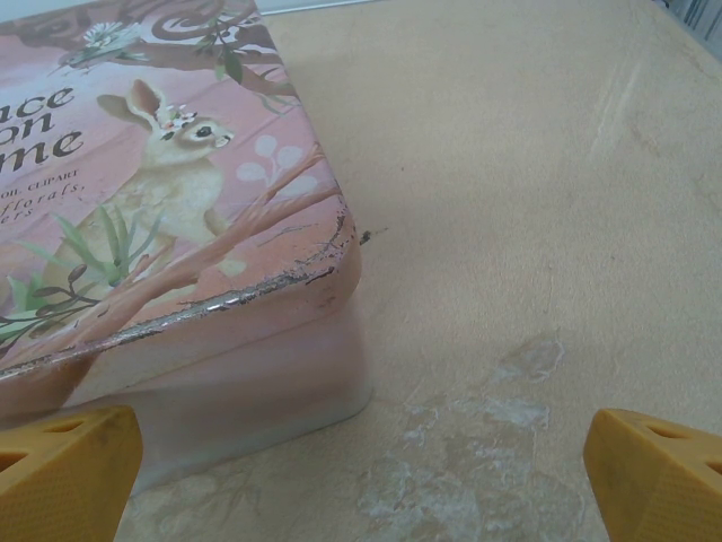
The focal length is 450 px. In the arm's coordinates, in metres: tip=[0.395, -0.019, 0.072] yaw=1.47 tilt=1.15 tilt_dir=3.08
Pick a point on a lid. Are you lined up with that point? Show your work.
Lid: at (172, 197)
Where the gripper would land if it went straight down: (377, 493)
Gap right in the picture: about -0.043 m
Gap up in the picture: about 0.046 m
Picture right, in the arm's axes = (cos(yaw), sin(yaw)) = (cos(1.47), sin(1.47)) = (0.101, 0.995)
Picture up, in the arm's axes = (-sin(yaw), cos(yaw)) = (-0.995, 0.101)
Move = gap right * picture right + gap up * picture up = -0.043 * (0.101, 0.995) + 0.046 * (-0.995, 0.101) = (-0.050, -0.038) m
Target = tip + move = (0.395, -0.019) + (-0.050, -0.038) = (0.345, -0.057) m
Distance to move = sqrt((-0.050)^2 + (-0.038)^2) = 0.063 m
Lined up (within 0.02 m)? 0.063 >= 0.02, so no
